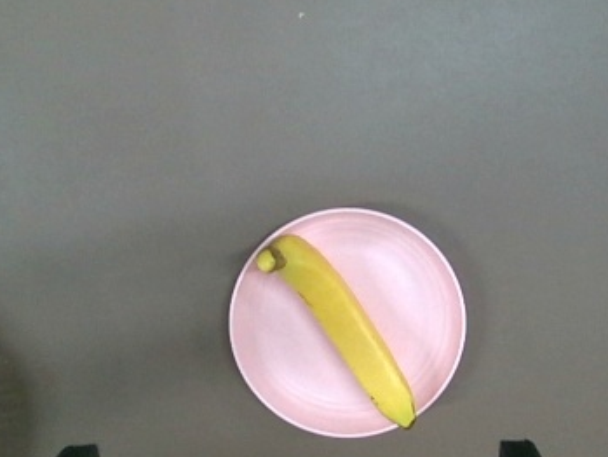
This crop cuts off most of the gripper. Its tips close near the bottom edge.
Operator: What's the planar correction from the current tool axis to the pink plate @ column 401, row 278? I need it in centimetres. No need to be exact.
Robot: Aligning the claw with the pink plate @ column 401, row 278 in gripper coordinates takes 6 cm to the right and 4 cm down.
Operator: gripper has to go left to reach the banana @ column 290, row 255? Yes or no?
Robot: Yes.
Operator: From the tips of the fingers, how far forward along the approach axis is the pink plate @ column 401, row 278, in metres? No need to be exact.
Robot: The approach depth from the fingertips to the pink plate @ column 401, row 278 is about 0.40 m.
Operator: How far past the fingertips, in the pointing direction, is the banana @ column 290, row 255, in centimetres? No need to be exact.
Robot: The forward distance from the fingertips along the tool axis to the banana @ column 290, row 255 is 38 cm.
